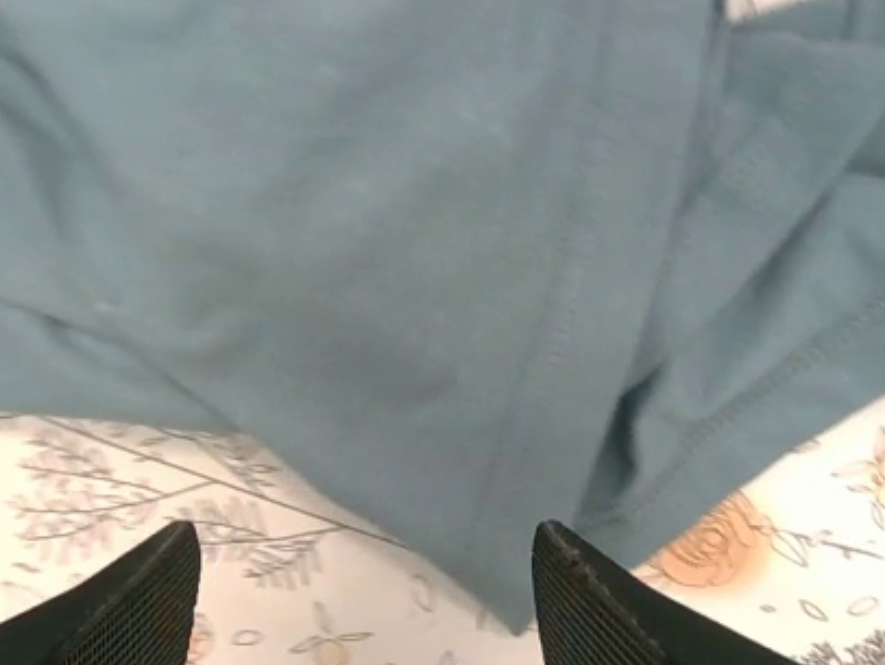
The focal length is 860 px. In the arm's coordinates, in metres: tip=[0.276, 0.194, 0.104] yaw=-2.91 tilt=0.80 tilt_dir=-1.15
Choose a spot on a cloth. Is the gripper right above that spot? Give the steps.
Cloth: at (430, 197)
Spot straight below the gripper: (415, 487)
Error right in the picture ≈ 0.004 m
Error up in the picture ≈ 0.068 m
Picture right, in the arm's axes = (cos(yaw), sin(yaw)) = (cos(-2.91), sin(-2.91)) = (-0.973, -0.230)
Picture up, in the arm's axes = (-sin(yaw), cos(yaw)) = (0.230, -0.973)
Move = error right * picture right + error up * picture up = 0.004 * (-0.973, -0.230) + 0.068 * (0.230, -0.973) = (0.012, -0.067) m
Target = tip + move = (0.276, 0.194) + (0.012, -0.067) = (0.288, 0.127) m
Length of the move = sqrt(0.012^2 + (-0.067)^2) = 0.068 m
Lined up (within 0.02 m)? 0.068 >= 0.02, so no
